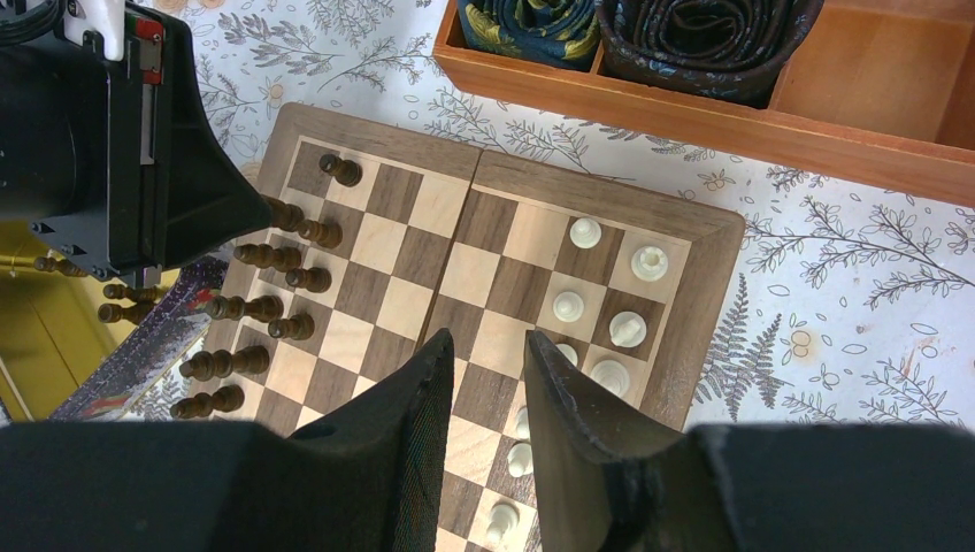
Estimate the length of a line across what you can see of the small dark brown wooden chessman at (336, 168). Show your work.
Physical size ≈ 2.7 cm
Opposite edges: (318, 162), (360, 177)
Size in pixels = √((360 - 318)² + (177 - 162)²) = 45 px
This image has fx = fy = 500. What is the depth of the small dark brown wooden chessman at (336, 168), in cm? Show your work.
Depth = focal length · physical size / size in pixels = 500 · 2.7 / 45 = 30.0 cm
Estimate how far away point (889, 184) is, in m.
0.243
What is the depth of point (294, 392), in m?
0.301
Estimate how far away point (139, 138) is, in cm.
16.8
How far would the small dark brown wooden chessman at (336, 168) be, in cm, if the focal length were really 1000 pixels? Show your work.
Depth = focal length · physical size / size in pixels = 1000 · 2.7 / 45 = 60.0 cm
